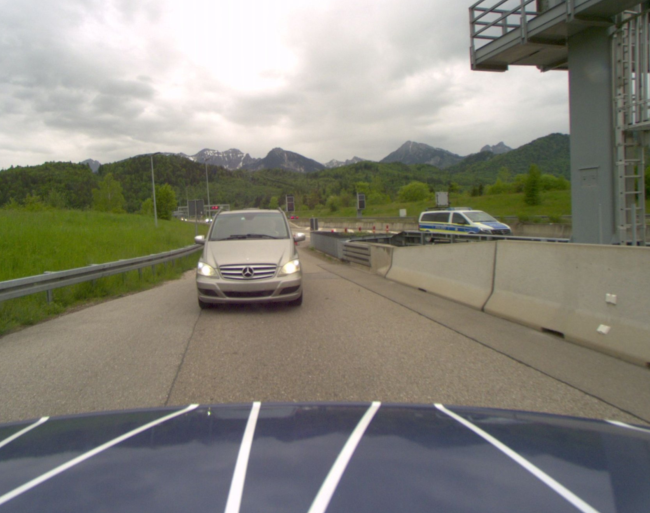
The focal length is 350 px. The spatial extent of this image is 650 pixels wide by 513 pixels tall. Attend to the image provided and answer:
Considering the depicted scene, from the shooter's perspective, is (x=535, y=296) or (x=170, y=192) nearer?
(x=535, y=296)

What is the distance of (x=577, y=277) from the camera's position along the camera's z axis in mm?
4955

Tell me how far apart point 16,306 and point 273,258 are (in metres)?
4.25

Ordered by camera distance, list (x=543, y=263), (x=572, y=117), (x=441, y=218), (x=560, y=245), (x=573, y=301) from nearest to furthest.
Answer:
(x=573, y=301) < (x=543, y=263) < (x=572, y=117) < (x=560, y=245) < (x=441, y=218)

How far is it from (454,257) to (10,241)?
12006 mm

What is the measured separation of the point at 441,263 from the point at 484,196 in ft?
207

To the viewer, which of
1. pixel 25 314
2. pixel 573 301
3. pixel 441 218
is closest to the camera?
pixel 573 301

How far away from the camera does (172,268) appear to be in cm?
1226

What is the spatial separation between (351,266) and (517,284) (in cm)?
720

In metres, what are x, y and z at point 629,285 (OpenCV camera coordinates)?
(3.07, 0.27, 4.43)

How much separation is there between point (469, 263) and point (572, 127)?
3365 millimetres

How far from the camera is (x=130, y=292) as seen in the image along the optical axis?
804cm

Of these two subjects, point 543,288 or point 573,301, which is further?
point 543,288

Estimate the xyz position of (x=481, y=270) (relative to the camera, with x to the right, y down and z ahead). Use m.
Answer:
(2.48, 0.20, 6.55)

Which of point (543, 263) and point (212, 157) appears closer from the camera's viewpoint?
point (543, 263)

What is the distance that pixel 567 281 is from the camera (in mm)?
5096

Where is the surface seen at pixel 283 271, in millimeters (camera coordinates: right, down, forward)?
(-734, 237, 5856)

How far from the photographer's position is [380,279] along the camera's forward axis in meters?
10.2

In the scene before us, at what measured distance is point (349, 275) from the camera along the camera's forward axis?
1108 centimetres

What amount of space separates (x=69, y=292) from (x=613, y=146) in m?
11.2

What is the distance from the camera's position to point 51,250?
31.1ft

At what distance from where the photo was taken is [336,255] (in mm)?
14969

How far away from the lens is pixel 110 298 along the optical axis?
24.6ft
